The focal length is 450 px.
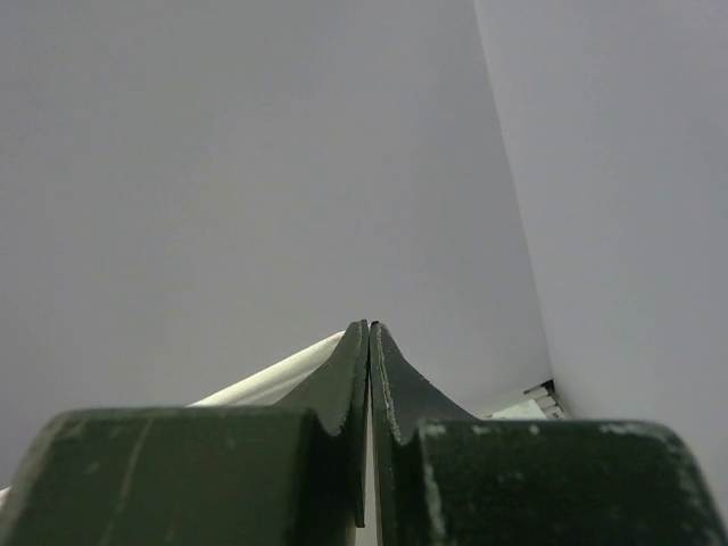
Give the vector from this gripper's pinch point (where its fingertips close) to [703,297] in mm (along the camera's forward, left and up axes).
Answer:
(250, -300, 2)

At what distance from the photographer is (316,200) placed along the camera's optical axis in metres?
0.69

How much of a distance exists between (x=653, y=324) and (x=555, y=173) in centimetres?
22.4

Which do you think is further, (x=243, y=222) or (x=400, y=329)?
(x=400, y=329)

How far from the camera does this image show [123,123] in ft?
1.99

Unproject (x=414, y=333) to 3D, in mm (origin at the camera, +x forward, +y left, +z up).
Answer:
(818, -76, -98)

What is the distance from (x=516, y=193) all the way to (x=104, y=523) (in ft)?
2.54

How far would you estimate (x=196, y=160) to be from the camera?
2.105ft

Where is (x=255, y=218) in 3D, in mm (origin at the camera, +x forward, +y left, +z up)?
(688, 181, 94)

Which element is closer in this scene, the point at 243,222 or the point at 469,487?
the point at 469,487

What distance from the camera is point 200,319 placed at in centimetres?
74.0

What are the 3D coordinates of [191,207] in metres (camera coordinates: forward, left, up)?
(0.666, 0.271, 0.108)

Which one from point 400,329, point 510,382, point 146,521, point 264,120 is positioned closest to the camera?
point 146,521

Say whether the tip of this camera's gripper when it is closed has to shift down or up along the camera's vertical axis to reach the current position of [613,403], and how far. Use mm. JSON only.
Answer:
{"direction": "down", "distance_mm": 165}

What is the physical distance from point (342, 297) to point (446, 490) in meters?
0.74

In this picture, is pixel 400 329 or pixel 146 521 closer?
pixel 146 521

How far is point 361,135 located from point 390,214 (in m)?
0.13

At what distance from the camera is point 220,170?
0.65 m

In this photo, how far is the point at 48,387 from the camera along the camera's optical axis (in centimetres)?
74.6

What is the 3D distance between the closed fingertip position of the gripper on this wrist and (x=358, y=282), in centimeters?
61.0

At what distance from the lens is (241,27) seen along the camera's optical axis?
1.923 ft

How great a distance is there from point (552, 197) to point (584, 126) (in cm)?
14.6

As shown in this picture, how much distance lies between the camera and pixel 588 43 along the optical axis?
432mm

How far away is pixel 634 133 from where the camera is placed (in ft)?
1.36

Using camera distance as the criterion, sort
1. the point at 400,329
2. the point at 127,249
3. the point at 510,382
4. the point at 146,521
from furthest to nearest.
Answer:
1. the point at 510,382
2. the point at 400,329
3. the point at 127,249
4. the point at 146,521

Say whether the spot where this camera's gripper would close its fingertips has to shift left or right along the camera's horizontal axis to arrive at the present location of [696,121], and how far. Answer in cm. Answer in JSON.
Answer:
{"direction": "right", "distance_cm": 25.2}

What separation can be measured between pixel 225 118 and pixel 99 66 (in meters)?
0.17
